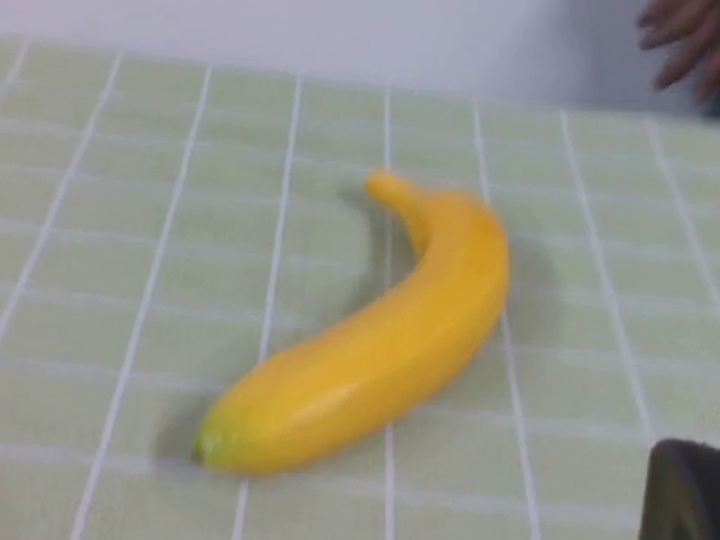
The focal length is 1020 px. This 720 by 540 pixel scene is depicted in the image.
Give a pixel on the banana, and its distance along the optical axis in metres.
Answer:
(377, 342), 0.349 metres

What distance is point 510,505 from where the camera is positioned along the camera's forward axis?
0.338 m

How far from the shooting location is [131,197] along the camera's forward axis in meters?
0.465

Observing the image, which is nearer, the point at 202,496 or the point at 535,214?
the point at 202,496

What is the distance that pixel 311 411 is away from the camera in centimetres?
32.9

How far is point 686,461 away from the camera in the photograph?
106 mm

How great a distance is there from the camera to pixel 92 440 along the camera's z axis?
345 mm

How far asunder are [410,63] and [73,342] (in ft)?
1.407

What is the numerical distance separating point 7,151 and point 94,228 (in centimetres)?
7.9

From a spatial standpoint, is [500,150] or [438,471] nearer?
[438,471]

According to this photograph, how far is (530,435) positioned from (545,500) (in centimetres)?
2.9

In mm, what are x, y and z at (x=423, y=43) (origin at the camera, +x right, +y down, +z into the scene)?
(45, -162, 740)

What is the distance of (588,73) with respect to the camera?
29.90 inches

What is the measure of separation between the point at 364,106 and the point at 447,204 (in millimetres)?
136

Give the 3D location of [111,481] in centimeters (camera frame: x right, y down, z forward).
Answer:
(-8.1, 6.9, 33.2)

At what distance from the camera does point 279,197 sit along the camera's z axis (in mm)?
471

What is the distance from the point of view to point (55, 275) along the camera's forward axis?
0.416 metres
